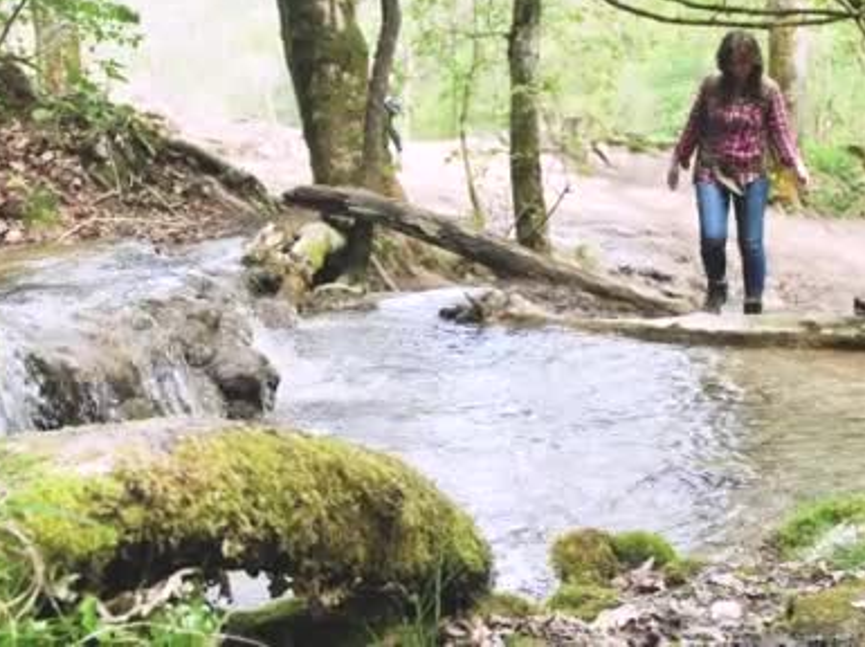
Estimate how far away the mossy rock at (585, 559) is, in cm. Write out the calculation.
Edges: (550, 558), (619, 558)
Actual size ≈ 20.4 cm
Size in pixels = 619 − 550 = 69 px
Focal length ≈ 1390 px
Depth = focal length × actual size / size in pixels = 1390 × 20.4 / 69 = 411.0 cm
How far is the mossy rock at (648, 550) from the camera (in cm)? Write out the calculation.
Edges: (614, 551), (675, 548)
Actual size ≈ 18.4 cm
Size in pixels = √((675 − 614)² + (551 − 548)²) = 61 px
Depth = focal length × actual size / size in pixels = 1390 × 18.4 / 61 = 419.3 cm
